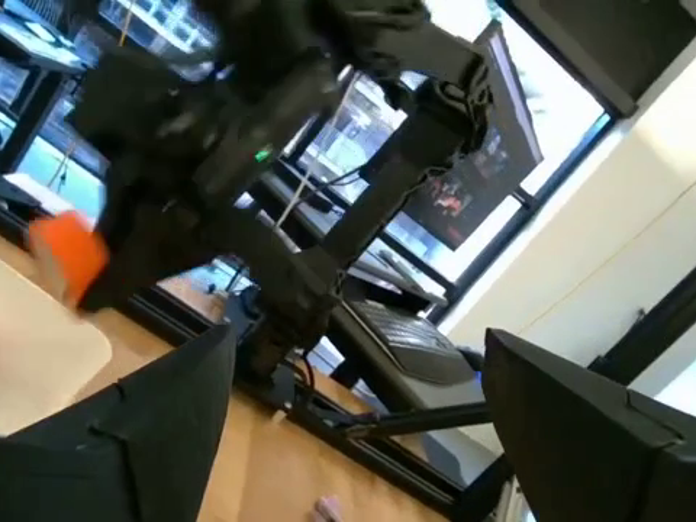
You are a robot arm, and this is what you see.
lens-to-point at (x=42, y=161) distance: 237.9 centimeters
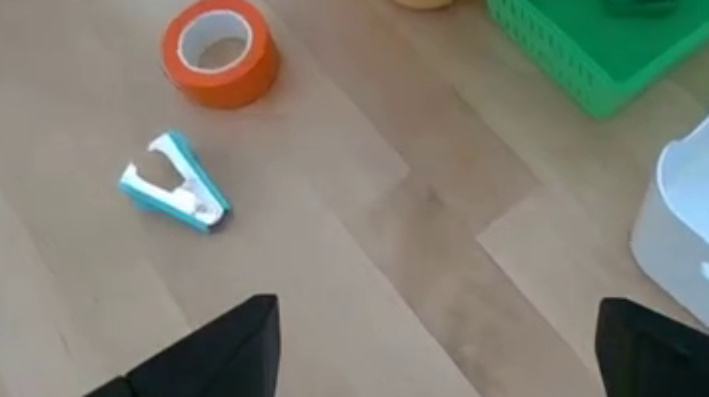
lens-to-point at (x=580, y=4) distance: 36.5 centimeters
